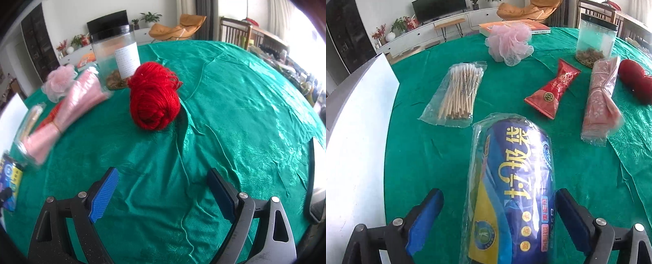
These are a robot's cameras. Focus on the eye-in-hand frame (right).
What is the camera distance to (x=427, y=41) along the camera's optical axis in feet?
7.086

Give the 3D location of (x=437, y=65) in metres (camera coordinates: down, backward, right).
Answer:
(-0.166, -0.335, -0.126)

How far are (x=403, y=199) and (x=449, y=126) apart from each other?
108 millimetres

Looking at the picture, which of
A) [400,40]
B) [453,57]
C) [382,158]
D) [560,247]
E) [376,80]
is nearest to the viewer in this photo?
[560,247]

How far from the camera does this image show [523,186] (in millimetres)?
81

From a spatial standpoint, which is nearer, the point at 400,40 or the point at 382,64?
the point at 382,64

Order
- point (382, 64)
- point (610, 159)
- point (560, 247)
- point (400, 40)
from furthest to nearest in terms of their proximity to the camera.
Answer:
point (400, 40), point (382, 64), point (610, 159), point (560, 247)

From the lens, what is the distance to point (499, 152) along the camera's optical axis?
9.3 cm

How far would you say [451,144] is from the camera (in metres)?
0.180

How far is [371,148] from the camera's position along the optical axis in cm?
16.0

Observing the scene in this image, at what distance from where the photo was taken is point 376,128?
184mm

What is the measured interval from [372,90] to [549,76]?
0.300m

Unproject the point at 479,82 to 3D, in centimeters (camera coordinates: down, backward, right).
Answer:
(-8.1, -24.1, -1.6)

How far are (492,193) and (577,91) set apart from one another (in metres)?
0.217

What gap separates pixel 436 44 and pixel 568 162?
2574mm

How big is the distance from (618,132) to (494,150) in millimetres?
184

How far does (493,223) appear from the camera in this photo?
7.0 centimetres

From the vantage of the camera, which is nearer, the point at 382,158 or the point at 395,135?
the point at 382,158

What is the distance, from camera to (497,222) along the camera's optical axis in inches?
2.76

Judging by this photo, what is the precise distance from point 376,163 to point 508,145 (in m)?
0.179

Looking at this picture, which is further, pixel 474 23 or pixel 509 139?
pixel 474 23

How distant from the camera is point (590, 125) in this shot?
0.139 meters

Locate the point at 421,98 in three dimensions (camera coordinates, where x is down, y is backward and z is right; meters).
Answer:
(-0.063, -0.255, -0.122)
